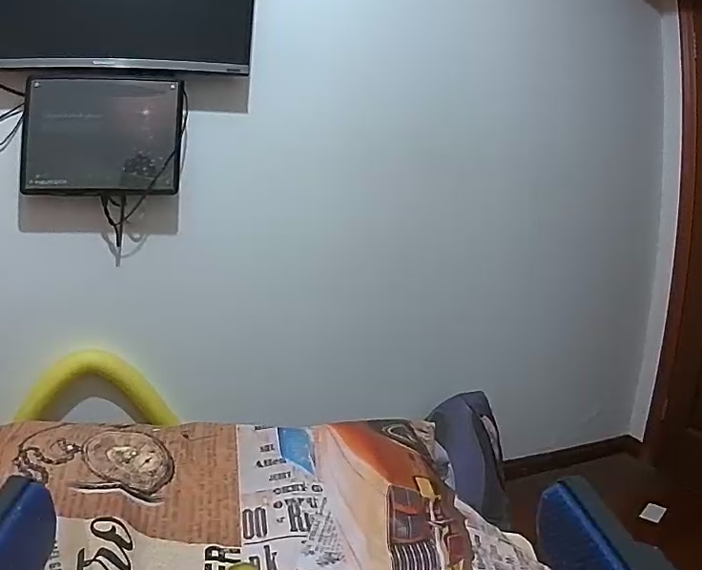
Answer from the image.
which nearer the spot at (x=612, y=51) vs the spot at (x=113, y=332)	spot at (x=113, y=332)
the spot at (x=182, y=199) z distance from camera (metres)	1.44
3D distance between the spot at (x=178, y=114) and the spot at (x=182, y=199) (metres)	0.22
range to the spot at (x=100, y=318) (metres)	1.40
which nearer the spot at (x=178, y=114) vs the spot at (x=651, y=88)	spot at (x=178, y=114)
